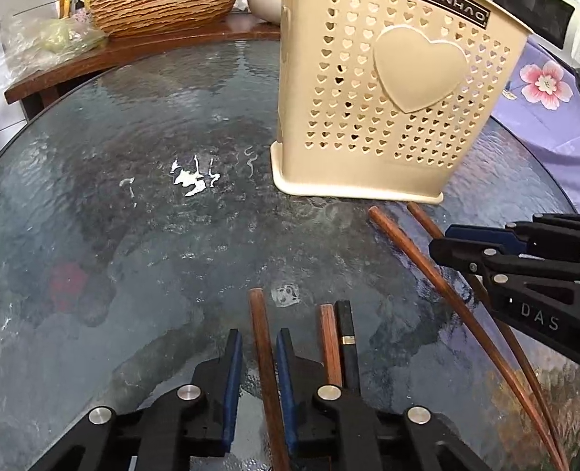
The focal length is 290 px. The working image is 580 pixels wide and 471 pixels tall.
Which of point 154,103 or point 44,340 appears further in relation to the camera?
point 154,103

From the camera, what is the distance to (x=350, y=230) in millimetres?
182

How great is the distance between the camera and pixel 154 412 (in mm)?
61

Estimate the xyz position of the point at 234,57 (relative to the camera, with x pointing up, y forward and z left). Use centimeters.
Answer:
(28.5, 39.5, 7.9)

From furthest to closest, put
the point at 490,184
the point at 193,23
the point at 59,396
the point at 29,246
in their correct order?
1. the point at 193,23
2. the point at 490,184
3. the point at 29,246
4. the point at 59,396

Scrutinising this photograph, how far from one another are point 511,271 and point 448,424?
82mm

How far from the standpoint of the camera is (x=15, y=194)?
0.17 metres

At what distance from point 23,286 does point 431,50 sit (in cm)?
26.7

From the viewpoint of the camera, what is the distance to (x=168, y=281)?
14.3 cm

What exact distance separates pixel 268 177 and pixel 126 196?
0.10 m

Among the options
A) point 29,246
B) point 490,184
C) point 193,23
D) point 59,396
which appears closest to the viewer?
point 59,396

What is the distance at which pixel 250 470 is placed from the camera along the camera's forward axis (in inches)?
3.59

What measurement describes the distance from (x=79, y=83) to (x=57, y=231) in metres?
0.60

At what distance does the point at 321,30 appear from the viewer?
0.359ft

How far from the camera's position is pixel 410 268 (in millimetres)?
169

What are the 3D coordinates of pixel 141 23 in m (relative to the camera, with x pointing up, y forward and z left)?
(0.478, 0.455, 0.304)

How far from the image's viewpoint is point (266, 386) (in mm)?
113

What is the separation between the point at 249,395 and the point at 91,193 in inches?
6.92

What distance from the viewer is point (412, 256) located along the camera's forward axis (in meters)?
0.17

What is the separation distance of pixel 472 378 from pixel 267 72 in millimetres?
394

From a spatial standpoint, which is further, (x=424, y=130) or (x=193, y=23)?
(x=193, y=23)

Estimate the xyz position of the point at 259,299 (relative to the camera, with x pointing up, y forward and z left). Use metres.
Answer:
(-0.031, 0.139, 0.014)

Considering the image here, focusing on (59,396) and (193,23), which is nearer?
(59,396)
